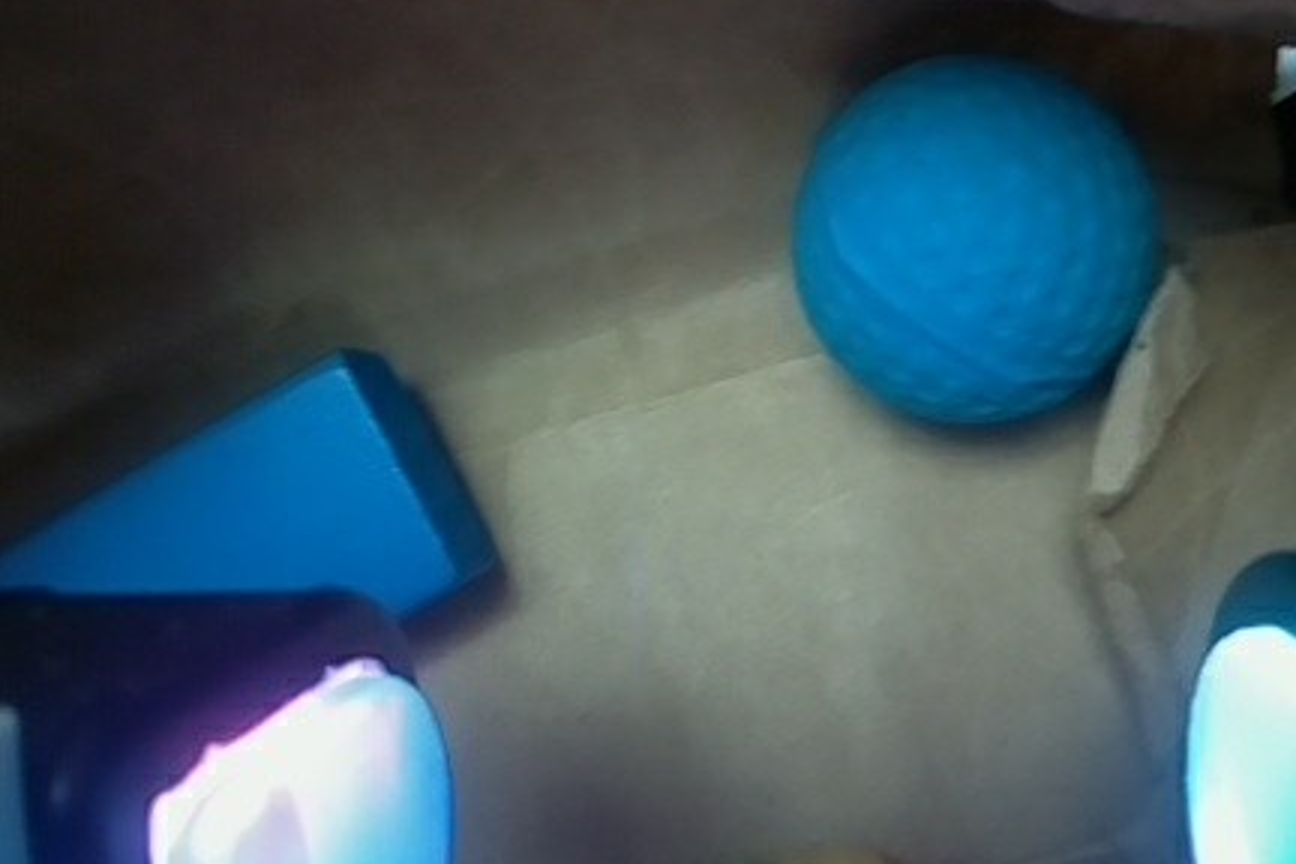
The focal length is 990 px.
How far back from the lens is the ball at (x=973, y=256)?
93 mm

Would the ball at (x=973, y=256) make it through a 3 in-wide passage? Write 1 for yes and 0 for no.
1

